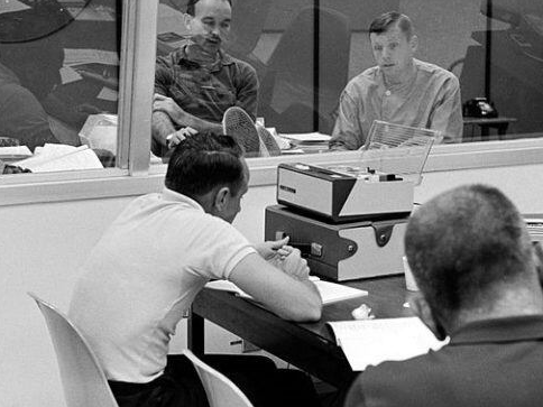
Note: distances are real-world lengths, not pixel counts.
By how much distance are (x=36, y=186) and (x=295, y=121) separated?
123 cm

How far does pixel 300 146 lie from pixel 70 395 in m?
1.89

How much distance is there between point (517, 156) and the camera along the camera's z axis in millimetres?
4973

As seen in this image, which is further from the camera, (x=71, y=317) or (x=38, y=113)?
(x=38, y=113)

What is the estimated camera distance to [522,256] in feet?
5.18

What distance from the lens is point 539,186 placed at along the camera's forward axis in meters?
5.04

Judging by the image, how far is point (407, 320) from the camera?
2.95 m

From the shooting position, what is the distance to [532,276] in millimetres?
1580

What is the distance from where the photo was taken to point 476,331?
1540 mm

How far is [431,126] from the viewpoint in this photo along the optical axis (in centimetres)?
480

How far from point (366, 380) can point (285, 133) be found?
10.1 feet

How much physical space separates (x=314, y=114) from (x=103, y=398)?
2074mm

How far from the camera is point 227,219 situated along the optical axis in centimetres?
323

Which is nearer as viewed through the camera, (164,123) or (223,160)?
(223,160)

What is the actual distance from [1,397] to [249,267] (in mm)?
1366

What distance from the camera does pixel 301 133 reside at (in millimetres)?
4637

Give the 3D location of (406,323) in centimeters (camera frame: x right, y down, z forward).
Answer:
(36, 32, 292)

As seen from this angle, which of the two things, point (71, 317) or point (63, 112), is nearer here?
point (71, 317)

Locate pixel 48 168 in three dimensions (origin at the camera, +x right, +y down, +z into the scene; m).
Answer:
(-0.82, -0.13, 4.00)

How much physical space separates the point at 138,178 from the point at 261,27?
2.90ft

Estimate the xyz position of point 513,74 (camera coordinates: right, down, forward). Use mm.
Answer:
(1130, -603, 5112)
